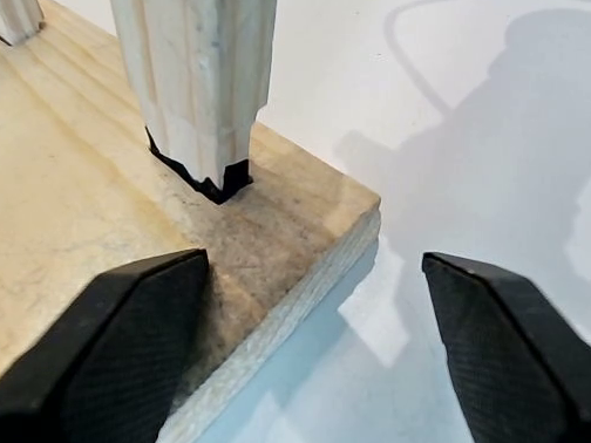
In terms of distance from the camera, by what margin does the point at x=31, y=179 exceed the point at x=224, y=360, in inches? 1.5
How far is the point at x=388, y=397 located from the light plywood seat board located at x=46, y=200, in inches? 4.9
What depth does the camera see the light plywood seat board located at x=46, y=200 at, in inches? 4.6
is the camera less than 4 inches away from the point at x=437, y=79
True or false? false
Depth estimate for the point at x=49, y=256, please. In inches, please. 4.1
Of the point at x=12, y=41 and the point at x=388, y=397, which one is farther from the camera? point at x=12, y=41
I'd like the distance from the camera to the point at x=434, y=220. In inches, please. 5.4
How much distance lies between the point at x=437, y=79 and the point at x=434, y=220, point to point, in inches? 3.4
